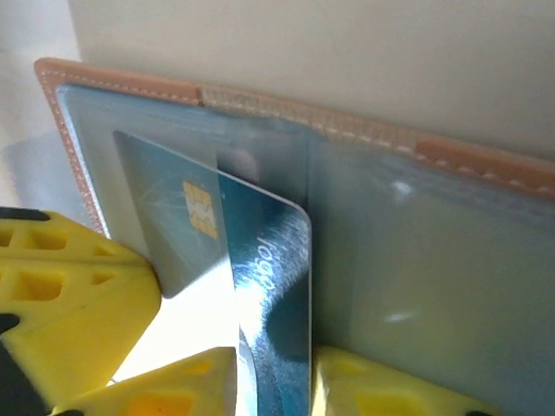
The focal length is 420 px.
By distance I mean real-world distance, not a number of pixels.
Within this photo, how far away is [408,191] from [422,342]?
28 mm

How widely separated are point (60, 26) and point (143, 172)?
0.160 ft

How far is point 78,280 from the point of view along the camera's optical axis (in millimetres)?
100

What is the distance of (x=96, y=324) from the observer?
0.096 m

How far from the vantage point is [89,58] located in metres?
0.106

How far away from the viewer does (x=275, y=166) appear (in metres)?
0.071

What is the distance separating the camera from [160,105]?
0.085 m

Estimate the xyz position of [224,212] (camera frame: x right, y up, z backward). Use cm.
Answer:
(-1.0, -0.1, -8.0)

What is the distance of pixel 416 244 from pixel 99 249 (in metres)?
0.086

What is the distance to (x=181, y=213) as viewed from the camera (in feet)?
0.301

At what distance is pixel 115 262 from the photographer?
0.109m

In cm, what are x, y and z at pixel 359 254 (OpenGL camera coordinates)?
(1.4, -0.8, -7.2)

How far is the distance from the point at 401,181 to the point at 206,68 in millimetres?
44

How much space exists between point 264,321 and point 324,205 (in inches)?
1.28

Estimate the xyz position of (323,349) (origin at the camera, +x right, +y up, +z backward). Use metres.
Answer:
(0.010, -0.029, -0.086)

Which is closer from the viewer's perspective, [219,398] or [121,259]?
[219,398]

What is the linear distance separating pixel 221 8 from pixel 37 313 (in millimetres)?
72

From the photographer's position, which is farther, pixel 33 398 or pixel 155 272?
pixel 155 272

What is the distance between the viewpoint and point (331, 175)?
0.224 ft

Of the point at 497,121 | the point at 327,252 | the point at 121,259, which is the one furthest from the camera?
the point at 121,259

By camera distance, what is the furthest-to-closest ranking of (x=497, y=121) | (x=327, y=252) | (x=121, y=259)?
(x=121, y=259)
(x=327, y=252)
(x=497, y=121)

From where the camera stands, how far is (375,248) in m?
0.069
